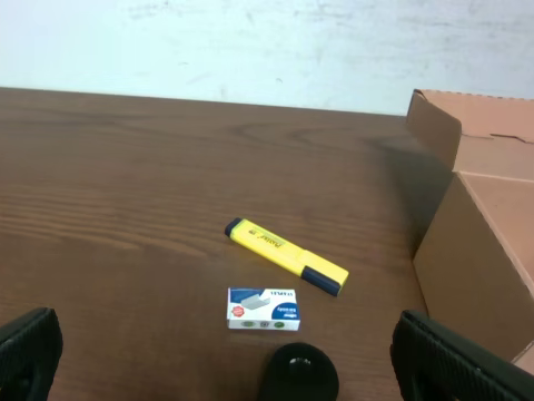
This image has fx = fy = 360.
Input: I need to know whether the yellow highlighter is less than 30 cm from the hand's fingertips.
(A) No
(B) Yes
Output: (B)
